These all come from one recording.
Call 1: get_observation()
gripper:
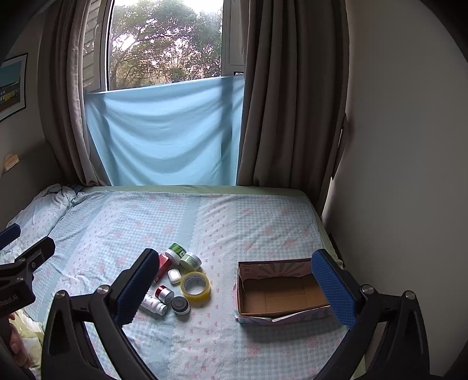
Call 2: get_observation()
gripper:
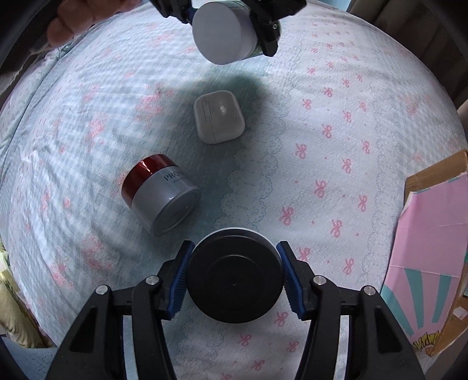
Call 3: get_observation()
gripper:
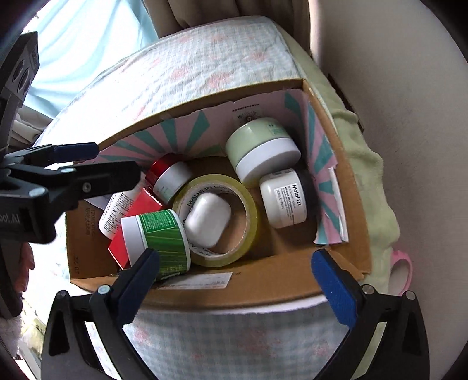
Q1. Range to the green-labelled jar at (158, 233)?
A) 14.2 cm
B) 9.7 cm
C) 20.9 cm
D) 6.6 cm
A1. A

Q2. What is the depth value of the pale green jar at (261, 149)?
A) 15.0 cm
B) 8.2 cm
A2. A

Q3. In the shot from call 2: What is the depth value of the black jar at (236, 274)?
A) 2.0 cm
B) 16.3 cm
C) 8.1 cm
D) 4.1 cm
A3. C

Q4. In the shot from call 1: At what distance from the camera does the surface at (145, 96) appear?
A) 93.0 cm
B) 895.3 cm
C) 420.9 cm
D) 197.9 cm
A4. A

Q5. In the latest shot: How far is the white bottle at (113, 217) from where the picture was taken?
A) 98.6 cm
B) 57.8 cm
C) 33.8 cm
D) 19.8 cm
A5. D

